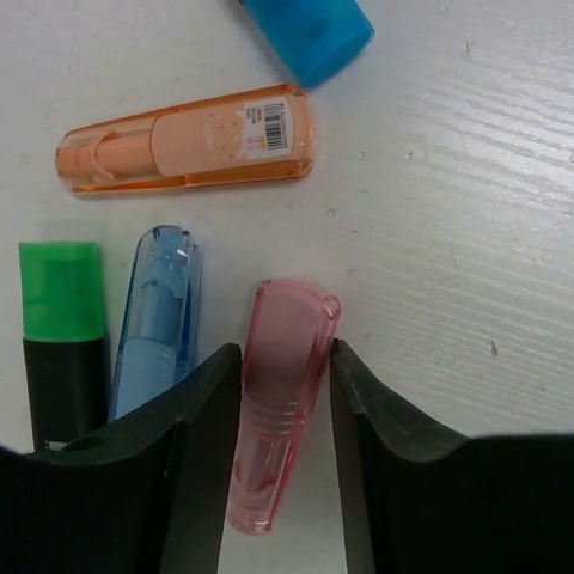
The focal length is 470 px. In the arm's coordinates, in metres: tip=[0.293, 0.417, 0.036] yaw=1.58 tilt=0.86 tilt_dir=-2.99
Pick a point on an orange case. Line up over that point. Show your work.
Orange case: at (187, 146)
Spot straight below the gripper: (285, 351)
Error right in the picture ≈ -0.026 m
Error up in the picture ≈ 0.063 m
Picture right, in the arm's axes = (cos(yaw), sin(yaw)) = (cos(1.58), sin(1.58)) = (-0.009, 1.000)
Picture up, in the arm's axes = (-sin(yaw), cos(yaw)) = (-1.000, -0.009)
Move = error right × picture right + error up × picture up = -0.026 × (-0.009, 1.000) + 0.063 × (-1.000, -0.009) = (-0.063, -0.027) m
Goal = tip + move = (0.293, 0.417) + (-0.063, -0.027) = (0.230, 0.390) m
Length of the move = √((-0.063)² + (-0.027)²) = 0.069 m
Already lined up (within 0.02 m)? 0.069 ≥ 0.02, so no
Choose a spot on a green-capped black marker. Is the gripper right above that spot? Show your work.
Green-capped black marker: at (63, 335)
Spot straight below the gripper: (285, 351)
Error right in the picture ≈ -0.071 m
Error up in the picture ≈ 0.006 m
Picture right, in the arm's axes = (cos(yaw), sin(yaw)) = (cos(1.58), sin(1.58)) = (-0.009, 1.000)
Picture up, in the arm's axes = (-sin(yaw), cos(yaw)) = (-1.000, -0.009)
Move = error right × picture right + error up × picture up = -0.071 × (-0.009, 1.000) + 0.006 × (-1.000, -0.009) = (-0.005, -0.071) m
Goal = tip + move = (0.293, 0.417) + (-0.005, -0.071) = (0.288, 0.346) m
Length of the move = √((-0.005)² + (-0.071)²) = 0.071 m
Lined up (within 0.02 m)? 0.071 ≥ 0.02, so no
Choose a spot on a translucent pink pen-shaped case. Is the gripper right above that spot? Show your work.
Translucent pink pen-shaped case: at (276, 395)
Spot straight below the gripper: (285, 351)
Error right in the picture ≈ -0.002 m
Error up in the picture ≈ -0.013 m
Picture right, in the arm's axes = (cos(yaw), sin(yaw)) = (cos(1.58), sin(1.58)) = (-0.009, 1.000)
Picture up, in the arm's axes = (-sin(yaw), cos(yaw)) = (-1.000, -0.009)
Move = error right × picture right + error up × picture up = -0.002 × (-0.009, 1.000) + (-0.013) × (-1.000, -0.009) = (0.013, -0.002) m
Goal = tip + move = (0.293, 0.417) + (0.013, -0.002) = (0.306, 0.415) m
Length of the move = √(0.013² + (-0.002)²) = 0.013 m
Lined up (within 0.02 m)? 0.013 < 0.02, so yes
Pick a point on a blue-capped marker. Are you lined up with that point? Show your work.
Blue-capped marker: at (306, 30)
Spot straight below the gripper: (285, 351)
Error right in the picture ≈ 0.010 m
Error up in the picture ≈ 0.093 m
Picture right, in the arm's axes = (cos(yaw), sin(yaw)) = (cos(1.58), sin(1.58)) = (-0.009, 1.000)
Picture up, in the arm's axes = (-sin(yaw), cos(yaw)) = (-1.000, -0.009)
Move = error right × picture right + error up × picture up = 0.010 × (-0.009, 1.000) + 0.093 × (-1.000, -0.009) = (-0.093, 0.009) m
Goal = tip + move = (0.293, 0.417) + (-0.093, 0.009) = (0.200, 0.426) m
Length of the move = √((-0.093)² + 0.009²) = 0.093 m
Lined up (within 0.02 m)? 0.093 ≥ 0.02, so no
